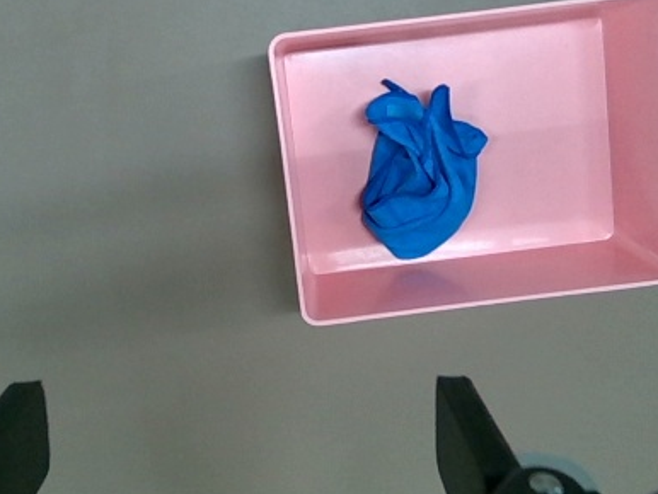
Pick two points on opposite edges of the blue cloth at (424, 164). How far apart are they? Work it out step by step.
Actual size: about 14.3 cm
Edges: (419, 255), (428, 106)
Size in pixels = sqrt((428 - 419)^2 + (255 - 106)^2) = 149 px
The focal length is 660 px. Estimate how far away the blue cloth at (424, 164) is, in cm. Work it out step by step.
Depth = focal length * actual size / size in pixels = 660 * 14.3 / 149 = 63.3 cm
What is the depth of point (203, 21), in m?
0.610
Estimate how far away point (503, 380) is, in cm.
65.7
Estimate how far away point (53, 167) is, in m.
0.627
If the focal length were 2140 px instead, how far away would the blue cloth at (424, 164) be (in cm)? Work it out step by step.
Depth = focal length * actual size / size in pixels = 2140 * 14.3 / 149 = 205.4 cm
